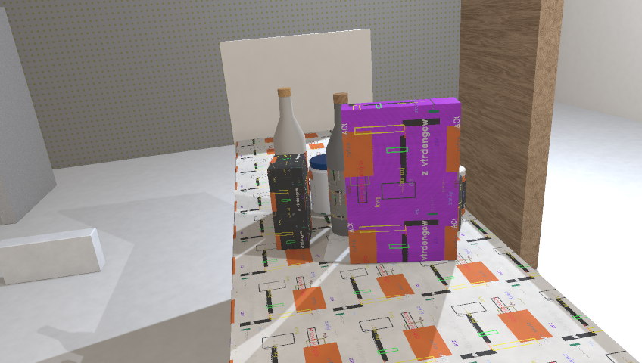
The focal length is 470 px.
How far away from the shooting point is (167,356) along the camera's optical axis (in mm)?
1736

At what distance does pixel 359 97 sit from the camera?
185.2 centimetres

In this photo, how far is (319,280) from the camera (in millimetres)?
861

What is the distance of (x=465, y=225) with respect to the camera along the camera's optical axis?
1.02m

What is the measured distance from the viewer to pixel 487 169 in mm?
2239

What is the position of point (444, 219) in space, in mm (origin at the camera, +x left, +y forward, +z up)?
(-226, 858, -70)

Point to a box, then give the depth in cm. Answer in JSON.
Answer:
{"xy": [290, 201], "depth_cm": 94.1}

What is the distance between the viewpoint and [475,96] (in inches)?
88.93

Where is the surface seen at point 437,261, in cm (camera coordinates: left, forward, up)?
(-22.0, 88.9, -15.1)

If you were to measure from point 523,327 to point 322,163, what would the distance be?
0.55 m

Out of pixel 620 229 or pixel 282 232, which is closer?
pixel 282 232

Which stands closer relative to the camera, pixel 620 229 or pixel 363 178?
pixel 363 178

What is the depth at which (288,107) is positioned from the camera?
107.0 centimetres

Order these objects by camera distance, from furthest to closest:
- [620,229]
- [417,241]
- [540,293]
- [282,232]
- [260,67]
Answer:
[620,229] → [260,67] → [282,232] → [417,241] → [540,293]

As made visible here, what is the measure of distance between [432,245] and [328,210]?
302 mm

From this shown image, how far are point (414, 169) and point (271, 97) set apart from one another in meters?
1.08

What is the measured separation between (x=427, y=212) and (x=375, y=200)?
0.10 m

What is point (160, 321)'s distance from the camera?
76.48 inches
